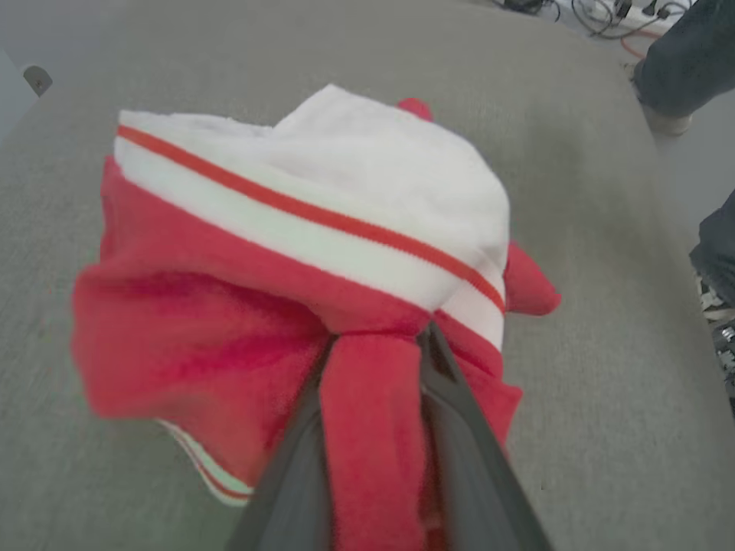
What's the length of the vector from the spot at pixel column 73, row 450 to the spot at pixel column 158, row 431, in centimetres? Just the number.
3.6
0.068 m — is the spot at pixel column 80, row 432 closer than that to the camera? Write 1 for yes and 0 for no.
0
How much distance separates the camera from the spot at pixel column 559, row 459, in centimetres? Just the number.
16.6
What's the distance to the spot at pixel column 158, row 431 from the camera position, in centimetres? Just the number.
16.7
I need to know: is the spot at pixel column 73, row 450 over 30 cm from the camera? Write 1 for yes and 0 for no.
0
